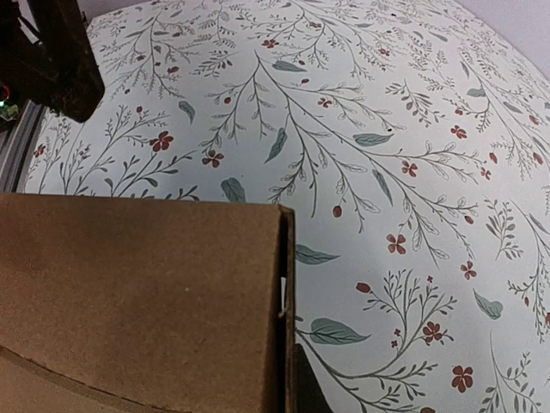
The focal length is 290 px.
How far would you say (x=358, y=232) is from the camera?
0.172 m

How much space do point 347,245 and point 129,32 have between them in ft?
1.228

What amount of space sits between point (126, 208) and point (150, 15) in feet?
1.338

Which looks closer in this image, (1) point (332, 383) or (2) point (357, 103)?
(1) point (332, 383)

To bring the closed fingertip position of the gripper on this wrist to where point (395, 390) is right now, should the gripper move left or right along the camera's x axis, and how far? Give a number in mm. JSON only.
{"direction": "right", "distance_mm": 62}

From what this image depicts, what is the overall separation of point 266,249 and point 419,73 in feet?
0.969

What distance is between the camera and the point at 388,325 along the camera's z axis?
0.470 feet

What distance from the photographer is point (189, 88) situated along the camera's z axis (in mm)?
239

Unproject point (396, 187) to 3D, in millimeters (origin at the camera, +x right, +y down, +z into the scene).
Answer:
(82, -12, 189)

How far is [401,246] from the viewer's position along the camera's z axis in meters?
0.168

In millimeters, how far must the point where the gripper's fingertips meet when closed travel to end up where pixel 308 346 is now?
52

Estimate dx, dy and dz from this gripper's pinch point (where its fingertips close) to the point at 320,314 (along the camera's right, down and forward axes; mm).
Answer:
(23, 6, 54)

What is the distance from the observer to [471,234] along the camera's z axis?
171mm

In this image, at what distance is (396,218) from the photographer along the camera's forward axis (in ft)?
0.580

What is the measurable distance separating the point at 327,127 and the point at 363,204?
0.069 meters

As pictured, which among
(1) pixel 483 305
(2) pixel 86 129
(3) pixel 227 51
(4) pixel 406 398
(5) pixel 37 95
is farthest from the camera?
(3) pixel 227 51

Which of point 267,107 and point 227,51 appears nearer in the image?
point 267,107

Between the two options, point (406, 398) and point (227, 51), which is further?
point (227, 51)

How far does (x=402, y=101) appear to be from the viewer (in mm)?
238

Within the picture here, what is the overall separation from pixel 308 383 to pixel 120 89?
0.932ft

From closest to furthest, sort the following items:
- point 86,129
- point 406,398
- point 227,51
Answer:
1. point 406,398
2. point 86,129
3. point 227,51

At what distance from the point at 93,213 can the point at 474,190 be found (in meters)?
0.236

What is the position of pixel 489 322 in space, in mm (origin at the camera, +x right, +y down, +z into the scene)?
(134, 74, 140)

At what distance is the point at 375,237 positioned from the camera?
17.0cm

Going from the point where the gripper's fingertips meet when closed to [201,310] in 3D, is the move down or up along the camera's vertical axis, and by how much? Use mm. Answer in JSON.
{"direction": "up", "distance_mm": 33}

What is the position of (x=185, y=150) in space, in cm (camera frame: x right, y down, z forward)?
(-6.6, -3.9, 20.2)

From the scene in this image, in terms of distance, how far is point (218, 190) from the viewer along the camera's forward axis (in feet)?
0.608
